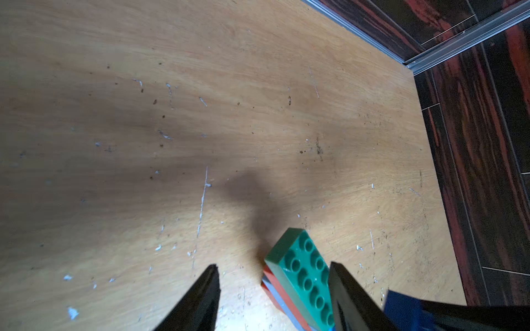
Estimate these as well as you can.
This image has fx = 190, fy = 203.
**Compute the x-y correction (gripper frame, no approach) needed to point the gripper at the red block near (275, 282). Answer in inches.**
0.1 in to the right; 2.3 in down

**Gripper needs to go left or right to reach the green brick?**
right

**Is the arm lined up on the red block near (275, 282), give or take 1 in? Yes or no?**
no

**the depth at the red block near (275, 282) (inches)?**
6.0 in

